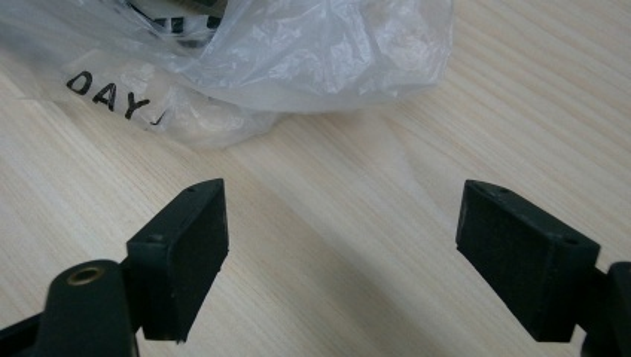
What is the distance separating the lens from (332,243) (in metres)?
0.154

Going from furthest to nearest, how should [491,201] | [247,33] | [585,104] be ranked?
[585,104], [247,33], [491,201]

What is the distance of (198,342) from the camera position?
141mm

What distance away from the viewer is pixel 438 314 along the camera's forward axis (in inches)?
5.67

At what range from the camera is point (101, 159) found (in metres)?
0.167

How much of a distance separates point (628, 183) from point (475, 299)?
102mm

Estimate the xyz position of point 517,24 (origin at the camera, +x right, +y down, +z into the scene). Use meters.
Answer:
(0.121, -0.092, 0.192)

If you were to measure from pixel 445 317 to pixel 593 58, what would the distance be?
17.1cm

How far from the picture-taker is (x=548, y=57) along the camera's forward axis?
0.185 meters

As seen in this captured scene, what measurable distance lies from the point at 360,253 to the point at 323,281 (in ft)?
0.071

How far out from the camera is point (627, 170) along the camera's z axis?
164mm

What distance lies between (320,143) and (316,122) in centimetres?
1.2

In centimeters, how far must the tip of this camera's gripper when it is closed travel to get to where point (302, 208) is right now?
5.0

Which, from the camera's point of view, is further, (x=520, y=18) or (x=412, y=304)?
(x=520, y=18)

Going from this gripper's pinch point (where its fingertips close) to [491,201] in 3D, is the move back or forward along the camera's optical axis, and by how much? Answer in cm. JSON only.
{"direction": "back", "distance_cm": 2.9}

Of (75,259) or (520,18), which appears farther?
(520,18)

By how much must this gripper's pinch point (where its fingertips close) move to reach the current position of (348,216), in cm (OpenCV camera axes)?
(0.8, 1.2, 4.5)

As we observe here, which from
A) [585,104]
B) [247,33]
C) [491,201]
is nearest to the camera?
[491,201]

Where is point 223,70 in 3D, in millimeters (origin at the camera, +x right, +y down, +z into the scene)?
(-40, -48, 144)

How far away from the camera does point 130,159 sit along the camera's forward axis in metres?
0.167

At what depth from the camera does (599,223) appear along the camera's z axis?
0.513 feet

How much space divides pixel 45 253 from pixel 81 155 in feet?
0.166

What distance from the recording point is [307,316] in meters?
0.144

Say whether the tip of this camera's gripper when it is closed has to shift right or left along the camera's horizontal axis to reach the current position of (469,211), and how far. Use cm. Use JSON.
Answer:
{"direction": "right", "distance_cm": 3.6}

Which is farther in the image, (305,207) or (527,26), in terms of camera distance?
(527,26)

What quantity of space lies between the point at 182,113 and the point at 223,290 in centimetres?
8.9

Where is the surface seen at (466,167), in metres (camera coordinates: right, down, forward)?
(0.078, -0.006, 0.165)
